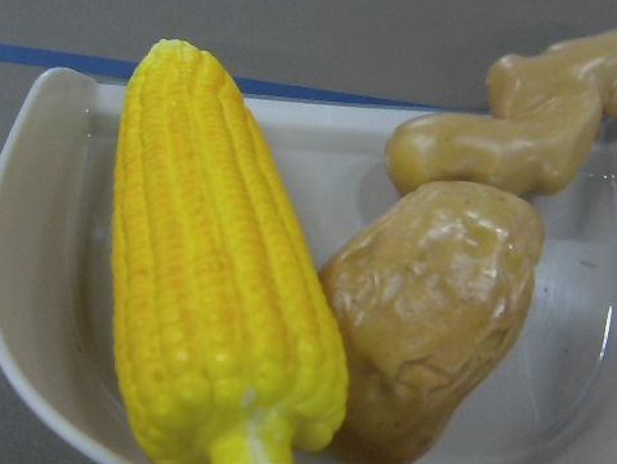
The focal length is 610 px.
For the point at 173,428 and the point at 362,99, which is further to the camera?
the point at 362,99

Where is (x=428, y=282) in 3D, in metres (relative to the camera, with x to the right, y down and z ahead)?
(0.031, 0.013, 0.159)

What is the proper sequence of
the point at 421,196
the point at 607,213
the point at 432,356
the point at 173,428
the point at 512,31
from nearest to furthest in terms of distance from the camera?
1. the point at 173,428
2. the point at 432,356
3. the point at 421,196
4. the point at 607,213
5. the point at 512,31

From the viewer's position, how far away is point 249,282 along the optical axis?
13.0 centimetres

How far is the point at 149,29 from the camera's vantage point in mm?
279

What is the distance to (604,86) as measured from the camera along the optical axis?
0.228 metres

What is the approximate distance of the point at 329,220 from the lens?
23.3cm

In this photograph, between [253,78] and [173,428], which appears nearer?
[173,428]

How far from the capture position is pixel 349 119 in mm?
254

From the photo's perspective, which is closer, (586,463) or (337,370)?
(337,370)

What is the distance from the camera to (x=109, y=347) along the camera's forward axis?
0.204 metres

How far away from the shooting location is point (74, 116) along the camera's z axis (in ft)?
0.784

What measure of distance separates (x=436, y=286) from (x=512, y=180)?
67mm

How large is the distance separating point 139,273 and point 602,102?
182mm

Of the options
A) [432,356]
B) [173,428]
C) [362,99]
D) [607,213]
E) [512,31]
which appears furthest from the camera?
[512,31]

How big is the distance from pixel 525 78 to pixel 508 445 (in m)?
0.132

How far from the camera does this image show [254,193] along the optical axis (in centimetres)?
15.1

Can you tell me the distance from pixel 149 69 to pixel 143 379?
104 millimetres

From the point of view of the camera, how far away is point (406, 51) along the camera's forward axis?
0.913ft

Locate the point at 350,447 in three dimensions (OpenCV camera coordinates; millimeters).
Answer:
(12, 61, 170)

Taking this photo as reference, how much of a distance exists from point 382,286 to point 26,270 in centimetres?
11.7

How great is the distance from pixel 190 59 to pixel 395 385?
11.3 centimetres

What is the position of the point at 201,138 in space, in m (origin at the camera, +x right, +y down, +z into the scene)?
(-0.028, -0.025, 0.160)
